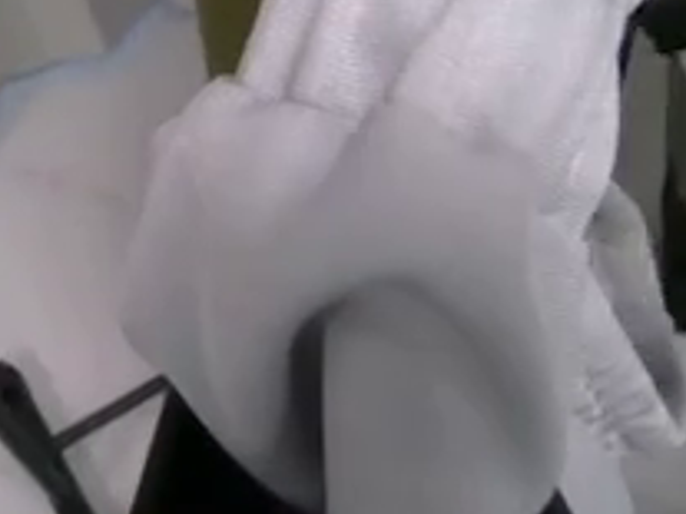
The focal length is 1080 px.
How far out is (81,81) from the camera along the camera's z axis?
60.14 inches

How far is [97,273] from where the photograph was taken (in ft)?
4.475

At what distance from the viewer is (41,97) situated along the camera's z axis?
1.516 metres

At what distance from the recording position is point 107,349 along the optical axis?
4.294 feet

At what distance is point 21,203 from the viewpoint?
4.685ft

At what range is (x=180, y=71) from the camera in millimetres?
1518
